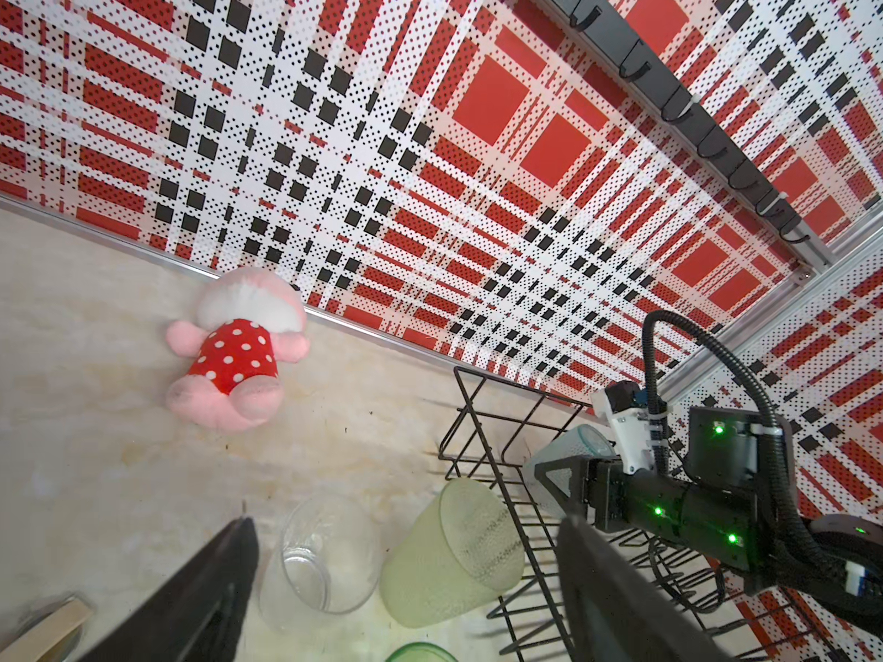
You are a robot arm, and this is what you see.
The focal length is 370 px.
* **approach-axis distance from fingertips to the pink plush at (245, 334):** 26.0 centimeters
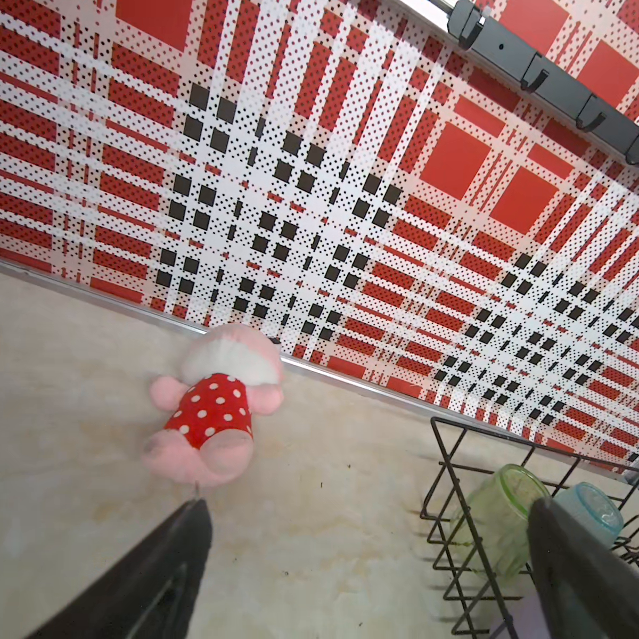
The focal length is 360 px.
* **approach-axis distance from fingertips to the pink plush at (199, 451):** 17.3 centimeters
